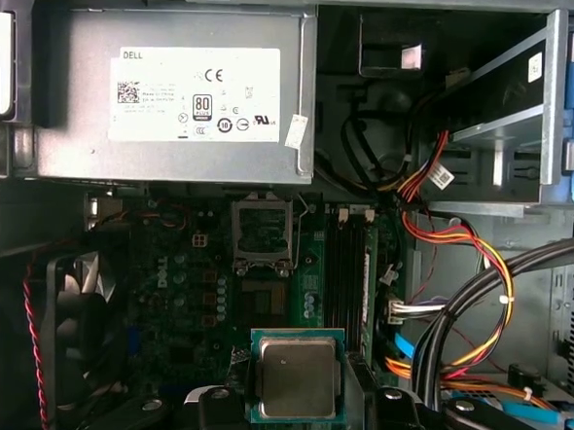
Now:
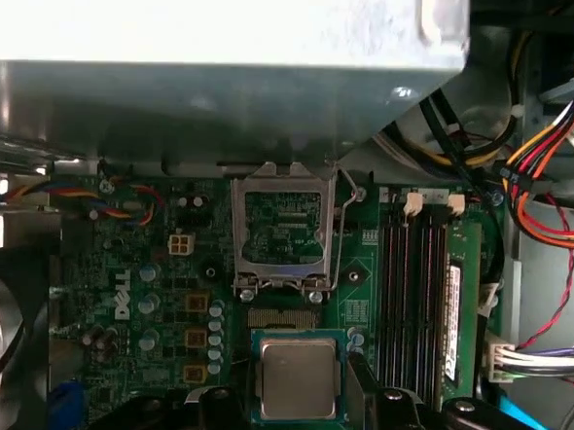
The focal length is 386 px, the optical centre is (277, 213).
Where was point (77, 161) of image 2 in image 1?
[132, 187]
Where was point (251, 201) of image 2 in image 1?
[243, 212]
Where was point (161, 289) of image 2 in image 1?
[187, 268]
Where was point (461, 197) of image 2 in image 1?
[372, 211]
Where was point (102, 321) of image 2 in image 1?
[150, 289]
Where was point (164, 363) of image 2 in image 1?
[189, 315]
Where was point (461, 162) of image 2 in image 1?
[374, 189]
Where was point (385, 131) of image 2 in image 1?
[325, 169]
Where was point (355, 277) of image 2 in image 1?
[309, 261]
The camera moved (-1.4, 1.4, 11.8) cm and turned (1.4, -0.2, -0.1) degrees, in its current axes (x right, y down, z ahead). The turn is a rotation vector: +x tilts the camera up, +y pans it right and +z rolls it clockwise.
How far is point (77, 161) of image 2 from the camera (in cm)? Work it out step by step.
Match in image 1: (132, 187)
Lens distortion: small
Without the rotation = (132, 187) rotated by (-1.4, 0.2, 0.1) degrees = (134, 196)
Shift in x = 134 - 77 = 57 px
Pixels from centre = 134 - 277 = -143 px
Depth = (focal length * move right - pixels from centre * move ahead) / shift = (386 * (-1.4) - (-143) * 11.8) / 57 = (-540.4 - (-1687.4)) / 57 = 1147 / 57 = 20.1 cm
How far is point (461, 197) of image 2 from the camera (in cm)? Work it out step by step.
Match in image 1: (372, 211)
Lens distortion: small
Without the rotation = (372, 211) rotated by (-1.4, 0.2, 0.1) degrees = (373, 221)
Shift in x = 373 - 461 = -88 px
Pixels from centre = 373 - 277 = 96 px
Depth = (focal length * move right - pixels from centre * move ahead) / shift = (386 * (-1.4) - 96 * 11.8) / (-88) = (-540.4 - 1132.8) / (-88) = -1673.2 / (-88) = 19.0 cm
